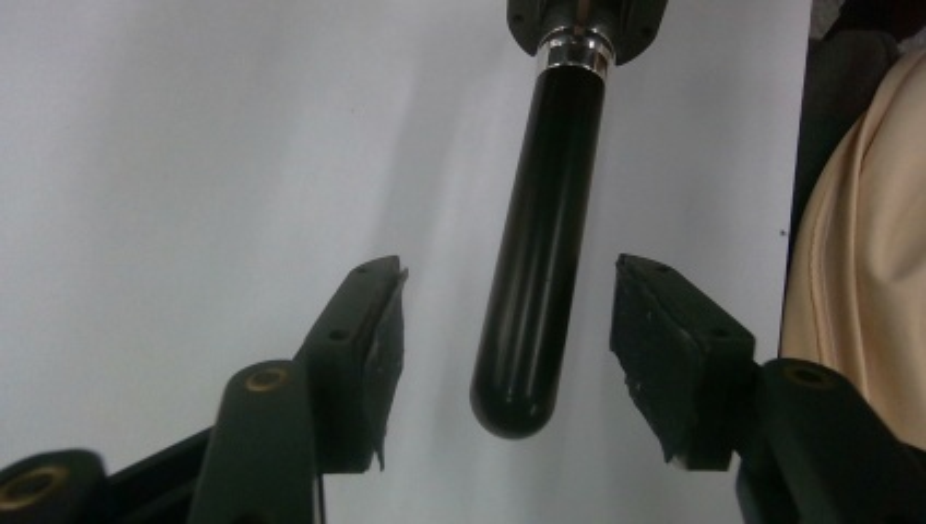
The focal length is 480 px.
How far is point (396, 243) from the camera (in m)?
0.17
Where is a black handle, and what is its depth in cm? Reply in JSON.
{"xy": [516, 378], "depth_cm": 8.6}
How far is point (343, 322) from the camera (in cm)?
7.6
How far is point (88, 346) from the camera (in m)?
0.16
